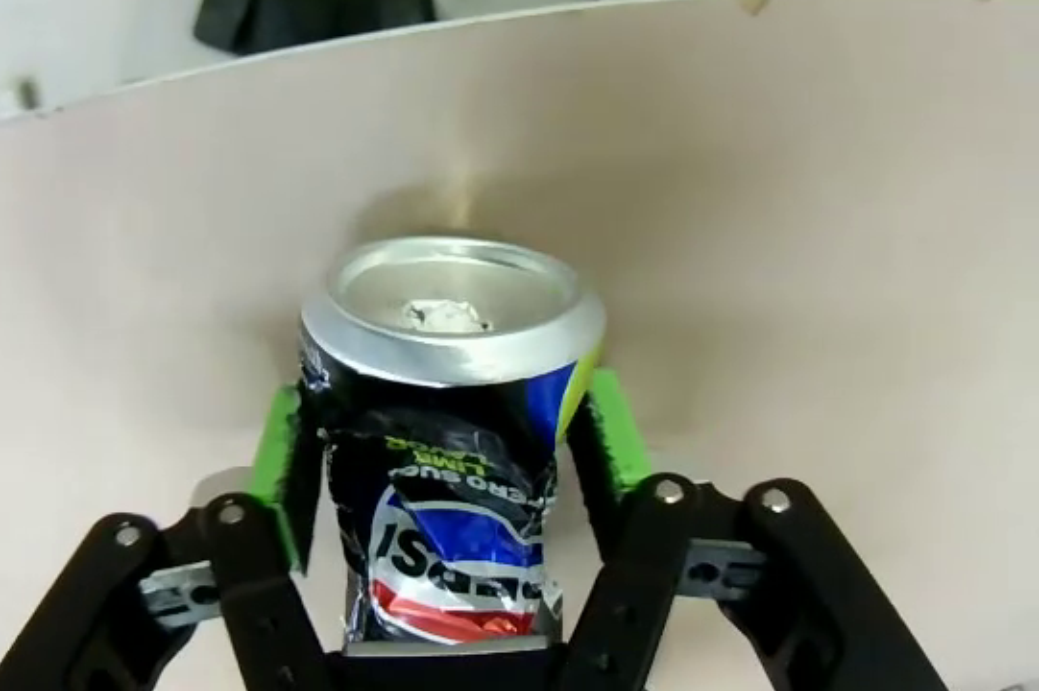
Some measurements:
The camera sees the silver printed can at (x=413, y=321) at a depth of 11.2 centimetres.
